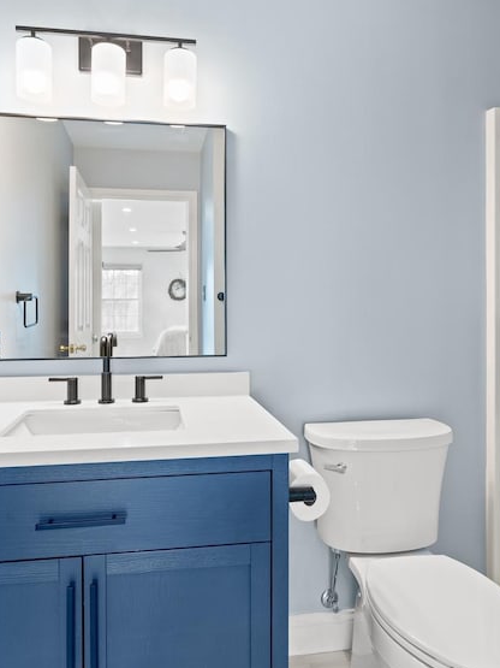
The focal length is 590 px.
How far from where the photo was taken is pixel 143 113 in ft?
6.14

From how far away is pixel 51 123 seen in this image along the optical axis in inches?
70.9

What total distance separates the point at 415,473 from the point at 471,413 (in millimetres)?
448

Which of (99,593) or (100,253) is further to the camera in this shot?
(100,253)

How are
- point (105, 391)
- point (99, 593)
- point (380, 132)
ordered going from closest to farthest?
point (99, 593), point (105, 391), point (380, 132)

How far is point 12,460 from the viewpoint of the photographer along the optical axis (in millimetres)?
1174

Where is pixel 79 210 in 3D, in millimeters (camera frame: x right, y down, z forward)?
(-534, -388, 1826)

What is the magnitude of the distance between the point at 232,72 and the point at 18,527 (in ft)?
4.91

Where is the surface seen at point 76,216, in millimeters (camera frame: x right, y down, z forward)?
(-544, -367, 1818)

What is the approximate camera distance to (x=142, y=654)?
1264 millimetres

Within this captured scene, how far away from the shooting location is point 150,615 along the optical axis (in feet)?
4.16

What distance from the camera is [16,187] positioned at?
1797 millimetres

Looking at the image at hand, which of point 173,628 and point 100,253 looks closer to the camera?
point 173,628

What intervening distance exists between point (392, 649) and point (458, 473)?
0.89 m

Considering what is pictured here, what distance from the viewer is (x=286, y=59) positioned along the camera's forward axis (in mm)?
1948

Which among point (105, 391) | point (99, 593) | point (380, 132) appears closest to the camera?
point (99, 593)

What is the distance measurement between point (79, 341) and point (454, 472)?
1365 mm

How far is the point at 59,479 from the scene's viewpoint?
3.98 ft

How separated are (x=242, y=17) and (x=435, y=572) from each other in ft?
5.83

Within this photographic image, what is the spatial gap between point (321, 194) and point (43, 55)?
96 cm

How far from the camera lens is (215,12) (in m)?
1.90

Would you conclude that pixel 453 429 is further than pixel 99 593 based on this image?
Yes

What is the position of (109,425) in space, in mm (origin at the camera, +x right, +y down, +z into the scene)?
(-403, 262, 1679)
